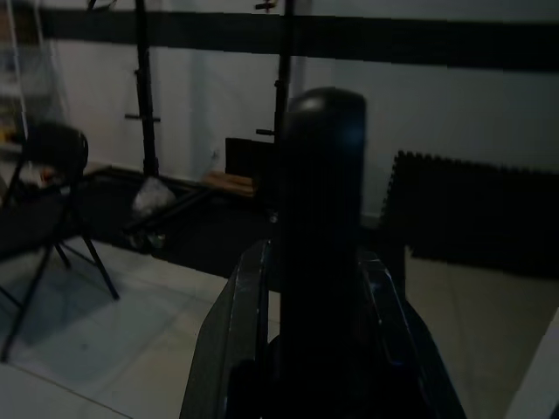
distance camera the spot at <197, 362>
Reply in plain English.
It's about 0.069 metres away.
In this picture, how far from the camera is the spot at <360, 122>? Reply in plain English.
Approximately 0.074 metres.
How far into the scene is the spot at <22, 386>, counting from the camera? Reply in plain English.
About 0.968 metres from the camera.
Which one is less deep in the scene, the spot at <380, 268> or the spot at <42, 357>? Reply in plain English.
Looks like the spot at <380, 268>.
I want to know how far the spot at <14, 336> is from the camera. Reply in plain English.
Looks like 1.068 metres.
